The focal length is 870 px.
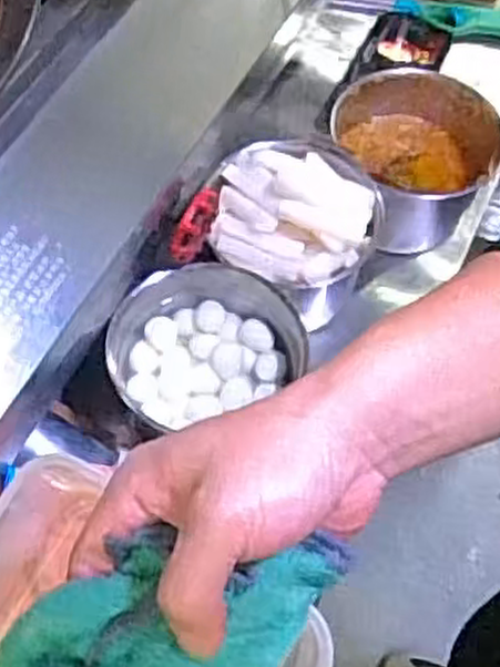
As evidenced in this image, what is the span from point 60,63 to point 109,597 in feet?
1.150

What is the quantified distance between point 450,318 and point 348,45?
60.9 cm

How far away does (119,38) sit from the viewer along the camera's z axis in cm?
58.3

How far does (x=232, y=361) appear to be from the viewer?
25.99 inches

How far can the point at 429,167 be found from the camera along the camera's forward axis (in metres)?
0.787

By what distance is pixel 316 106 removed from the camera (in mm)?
861

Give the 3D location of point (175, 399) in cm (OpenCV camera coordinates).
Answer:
(-5.6, 4.7, 64.5)

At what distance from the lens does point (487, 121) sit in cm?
77.7

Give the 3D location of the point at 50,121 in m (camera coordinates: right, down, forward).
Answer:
(-0.130, -0.140, 0.548)

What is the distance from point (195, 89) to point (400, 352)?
0.342 metres

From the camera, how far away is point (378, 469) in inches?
14.78

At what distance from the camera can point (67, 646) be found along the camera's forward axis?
342 millimetres

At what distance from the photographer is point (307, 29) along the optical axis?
89.7cm

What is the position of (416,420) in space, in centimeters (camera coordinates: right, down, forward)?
(6.6, 3.4, 37.1)

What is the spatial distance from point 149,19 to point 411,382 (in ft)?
1.151

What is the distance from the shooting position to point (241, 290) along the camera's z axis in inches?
25.90

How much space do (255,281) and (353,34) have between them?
0.397 meters
